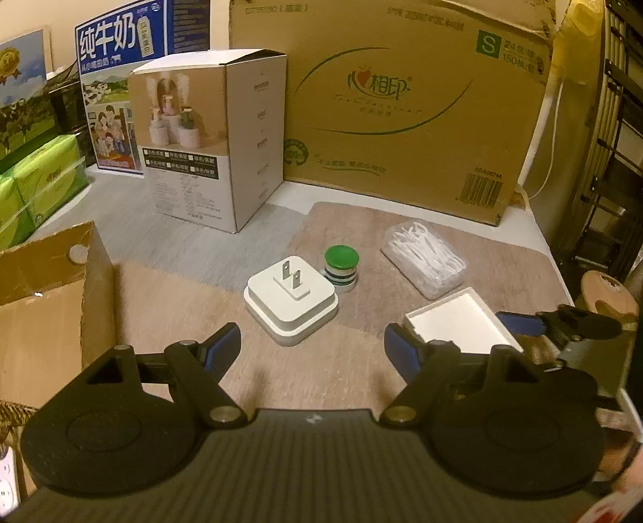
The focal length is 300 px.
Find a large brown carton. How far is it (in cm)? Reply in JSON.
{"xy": [402, 101], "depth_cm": 30.1}
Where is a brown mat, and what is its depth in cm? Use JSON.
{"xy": [354, 225], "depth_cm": 34.3}
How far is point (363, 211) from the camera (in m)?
0.367
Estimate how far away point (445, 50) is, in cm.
24.7
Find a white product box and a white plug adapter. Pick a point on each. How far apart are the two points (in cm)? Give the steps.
White product box: pixel (213, 137), depth ≈ 24.8 cm
White plug adapter: pixel (291, 300), depth ≈ 22.5 cm
Difference in the image plane ≈ 15.9 cm
Depth difference = 24.8 - 22.5 = 2.3 cm
Distance = sqrt(difference in the image plane^2 + depth difference^2) = sqrt(15.9^2 + 2.3^2) = 16.1 cm
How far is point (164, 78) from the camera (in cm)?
21.8
